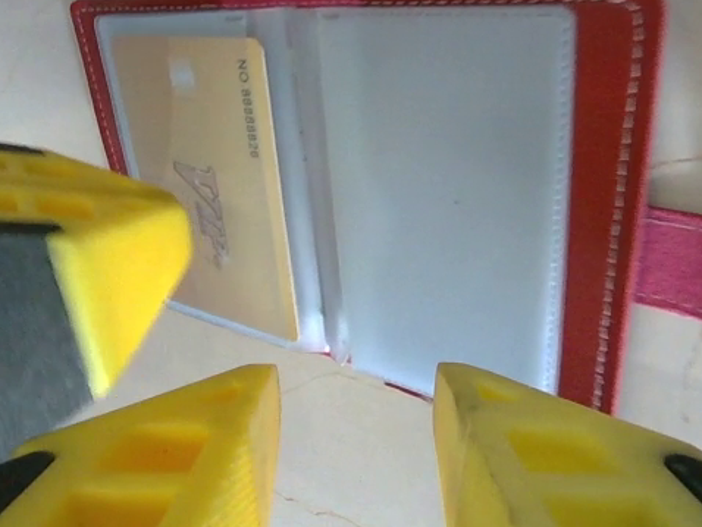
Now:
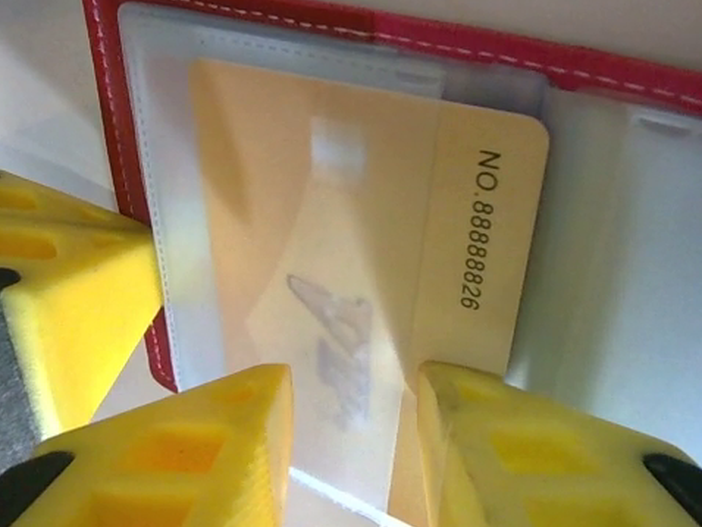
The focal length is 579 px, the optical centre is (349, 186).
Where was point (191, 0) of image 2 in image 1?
[130, 8]
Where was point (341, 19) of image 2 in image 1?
[204, 0]
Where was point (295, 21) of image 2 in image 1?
[182, 6]
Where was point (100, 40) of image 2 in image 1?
[85, 44]
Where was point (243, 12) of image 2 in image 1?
[156, 8]
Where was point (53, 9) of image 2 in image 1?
[58, 41]
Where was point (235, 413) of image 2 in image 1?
on the gripper
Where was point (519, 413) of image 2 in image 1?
on the gripper
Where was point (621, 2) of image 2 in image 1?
out of view
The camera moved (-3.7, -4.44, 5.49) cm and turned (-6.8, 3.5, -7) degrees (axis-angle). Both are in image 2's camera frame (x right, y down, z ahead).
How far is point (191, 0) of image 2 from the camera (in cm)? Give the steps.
Match in image 1: (130, 8)
Lens distortion: small
Without the rotation = (130, 8) rotated by (6.8, -3.5, 7) degrees = (106, -106)
Shift in y = -106 − 0 = -106 px
Pixels from centre = -106 − 186 = -292 px
Depth = (focal length × move down − pixels from centre × move ahead) / shift = (579 × (-4.44) − (-292) × 5.49) / (-106) = (-2570.76 − (-1603.08)) / (-106) = -967.68 / (-106) = 9.1 cm
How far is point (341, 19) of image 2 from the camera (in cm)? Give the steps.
Match in image 1: (204, 0)
Lens distortion: small
Without the rotation = (204, 0) rotated by (6.8, -3.5, 7) degrees = (188, -103)
Shift in x = 188 − 341 = -153 px
Pixels from centre = 188 − 349 = -161 px
Depth = (focal length × move right − pixels from centre × move ahead) / shift = (579 × (-3.7) − (-161) × 5.49) / (-153) = (-2142.3 − (-883.89)) / (-153) = -1258.41 / (-153) = 8.2 cm
